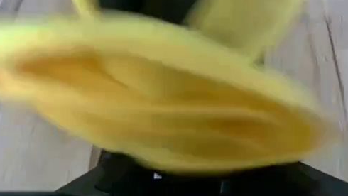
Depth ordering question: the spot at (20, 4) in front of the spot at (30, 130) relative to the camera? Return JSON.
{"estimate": false}
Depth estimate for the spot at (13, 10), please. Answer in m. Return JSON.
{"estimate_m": 0.169}
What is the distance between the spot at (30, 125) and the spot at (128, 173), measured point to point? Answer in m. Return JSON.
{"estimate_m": 0.106}
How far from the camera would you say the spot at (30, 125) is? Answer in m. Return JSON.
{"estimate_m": 0.143}
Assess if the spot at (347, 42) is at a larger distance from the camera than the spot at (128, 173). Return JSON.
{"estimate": true}
